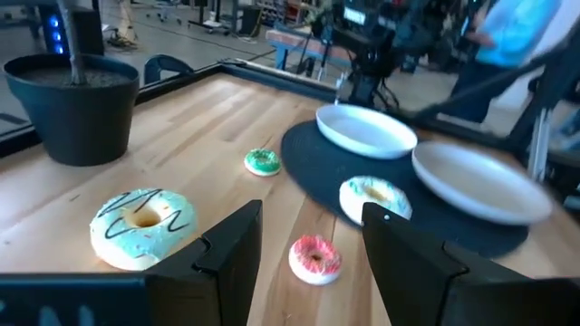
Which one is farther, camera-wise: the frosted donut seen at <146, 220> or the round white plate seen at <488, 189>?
The round white plate
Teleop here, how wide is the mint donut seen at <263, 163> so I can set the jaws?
Around 4.9cm
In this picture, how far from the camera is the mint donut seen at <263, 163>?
Around 38.9cm
